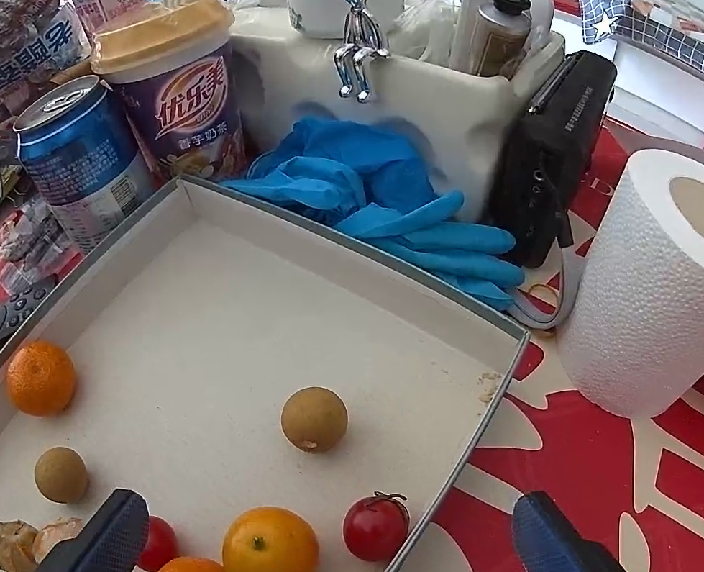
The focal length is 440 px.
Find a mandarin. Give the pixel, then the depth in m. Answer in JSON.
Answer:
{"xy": [42, 377], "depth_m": 0.168}

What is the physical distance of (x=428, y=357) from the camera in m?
0.195

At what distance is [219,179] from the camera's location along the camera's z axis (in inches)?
10.36

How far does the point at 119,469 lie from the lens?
0.166 meters

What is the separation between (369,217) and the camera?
21.1 cm

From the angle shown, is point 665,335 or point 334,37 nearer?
point 665,335

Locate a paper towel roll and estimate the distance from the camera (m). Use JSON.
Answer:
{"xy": [671, 285], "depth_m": 0.122}

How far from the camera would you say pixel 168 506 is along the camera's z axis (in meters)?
0.156

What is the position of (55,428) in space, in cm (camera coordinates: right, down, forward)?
(-15.1, 6.6, 18.0)

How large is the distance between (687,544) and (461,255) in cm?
17.8

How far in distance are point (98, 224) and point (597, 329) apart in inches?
9.95

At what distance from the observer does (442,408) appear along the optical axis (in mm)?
179

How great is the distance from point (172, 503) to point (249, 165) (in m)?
0.213

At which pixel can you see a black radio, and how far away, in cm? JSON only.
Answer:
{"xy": [556, 155], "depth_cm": 17.4}

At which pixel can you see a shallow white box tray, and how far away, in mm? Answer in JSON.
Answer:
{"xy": [211, 278], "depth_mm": 232}

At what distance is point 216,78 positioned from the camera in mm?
217

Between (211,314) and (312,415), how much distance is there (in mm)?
88

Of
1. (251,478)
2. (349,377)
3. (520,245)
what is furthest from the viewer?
(520,245)

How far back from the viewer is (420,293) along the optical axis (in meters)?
0.189

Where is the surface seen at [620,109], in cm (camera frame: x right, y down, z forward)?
(88.5, -63.1, 120.8)

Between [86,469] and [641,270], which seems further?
[86,469]
